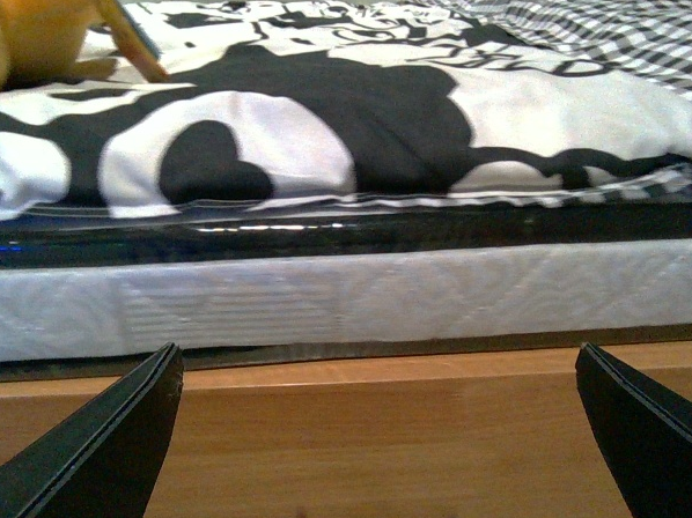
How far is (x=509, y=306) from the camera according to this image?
25.0 cm

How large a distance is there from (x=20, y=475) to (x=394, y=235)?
18.1 centimetres

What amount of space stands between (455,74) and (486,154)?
0.255ft

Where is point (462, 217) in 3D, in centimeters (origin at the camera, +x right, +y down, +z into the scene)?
(5.7, -2.0, 22.6)

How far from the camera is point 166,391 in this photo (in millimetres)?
89

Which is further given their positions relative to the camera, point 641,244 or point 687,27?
point 687,27

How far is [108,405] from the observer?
0.08 m

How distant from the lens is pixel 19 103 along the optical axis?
25.7 centimetres

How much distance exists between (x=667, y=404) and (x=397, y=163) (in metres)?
0.16

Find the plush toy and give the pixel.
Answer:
(28, 22)

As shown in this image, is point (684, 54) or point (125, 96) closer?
point (125, 96)

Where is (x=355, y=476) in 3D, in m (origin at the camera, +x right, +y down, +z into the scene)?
(0.006, 0.130, 0.273)

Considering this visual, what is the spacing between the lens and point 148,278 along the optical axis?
218mm

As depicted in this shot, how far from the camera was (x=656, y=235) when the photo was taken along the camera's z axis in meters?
0.24

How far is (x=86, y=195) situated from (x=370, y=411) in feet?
0.59

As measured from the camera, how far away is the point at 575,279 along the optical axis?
0.24m

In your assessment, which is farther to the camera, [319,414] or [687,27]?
[687,27]

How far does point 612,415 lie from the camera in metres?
0.09
